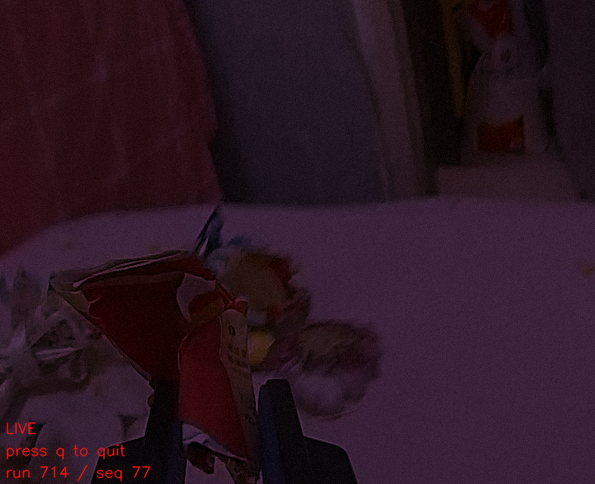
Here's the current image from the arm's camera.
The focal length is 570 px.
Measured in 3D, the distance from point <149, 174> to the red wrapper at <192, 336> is 20.8 inches.
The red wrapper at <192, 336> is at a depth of 4.9 inches.
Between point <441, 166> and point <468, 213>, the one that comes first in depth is point <468, 213>.
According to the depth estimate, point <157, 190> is 25.1 inches from the camera.
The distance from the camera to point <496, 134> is 61.5 inches.
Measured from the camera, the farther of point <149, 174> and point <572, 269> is point <149, 174>.
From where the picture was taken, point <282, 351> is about 9.1 inches away.
